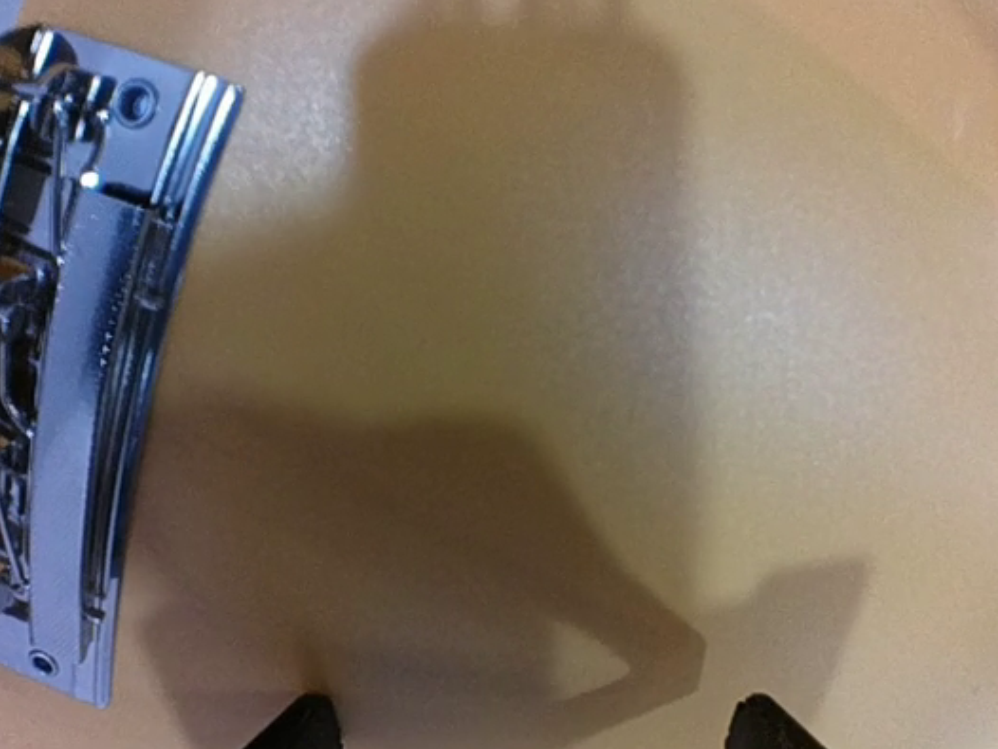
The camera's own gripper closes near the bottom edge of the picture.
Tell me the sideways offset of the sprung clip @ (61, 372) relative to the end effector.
Left by 0.055 metres.

